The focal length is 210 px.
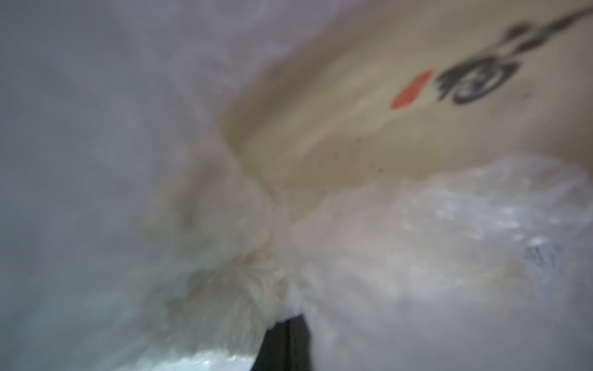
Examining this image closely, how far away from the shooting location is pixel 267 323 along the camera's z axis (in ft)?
0.277

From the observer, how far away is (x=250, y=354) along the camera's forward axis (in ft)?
0.279

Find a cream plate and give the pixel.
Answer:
(369, 129)
